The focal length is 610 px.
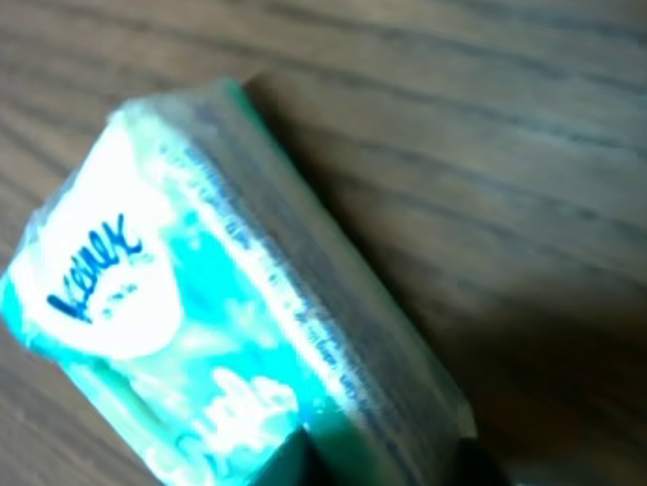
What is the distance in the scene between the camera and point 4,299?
10.2 centimetres

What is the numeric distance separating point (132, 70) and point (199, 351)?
0.055 metres

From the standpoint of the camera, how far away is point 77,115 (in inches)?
4.86

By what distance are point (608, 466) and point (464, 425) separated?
0.022 m

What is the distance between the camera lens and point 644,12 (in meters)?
0.066

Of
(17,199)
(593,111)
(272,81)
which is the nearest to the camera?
(593,111)

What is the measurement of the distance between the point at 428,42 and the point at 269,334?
0.044 m

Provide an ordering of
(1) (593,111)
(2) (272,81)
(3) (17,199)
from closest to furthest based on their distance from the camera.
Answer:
(1) (593,111) < (2) (272,81) < (3) (17,199)

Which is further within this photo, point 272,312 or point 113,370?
point 113,370

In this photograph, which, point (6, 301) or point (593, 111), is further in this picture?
point (6, 301)

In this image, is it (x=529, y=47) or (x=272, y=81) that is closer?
(x=529, y=47)

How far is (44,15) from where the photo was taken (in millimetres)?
120

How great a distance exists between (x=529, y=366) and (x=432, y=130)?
0.037 metres

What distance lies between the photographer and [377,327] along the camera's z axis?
3.36 inches

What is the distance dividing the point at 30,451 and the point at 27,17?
115 millimetres

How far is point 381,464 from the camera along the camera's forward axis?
0.250 ft

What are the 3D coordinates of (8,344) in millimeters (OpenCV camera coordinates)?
(-79, 26, 164)

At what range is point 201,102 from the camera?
8.5 cm

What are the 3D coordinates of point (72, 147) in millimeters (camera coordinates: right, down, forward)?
(-49, -19, 127)

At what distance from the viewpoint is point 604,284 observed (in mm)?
77

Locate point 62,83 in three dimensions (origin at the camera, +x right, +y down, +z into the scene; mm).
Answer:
(-50, -31, 123)

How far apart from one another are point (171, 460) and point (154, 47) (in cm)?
6.8

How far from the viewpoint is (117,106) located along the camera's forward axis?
117mm
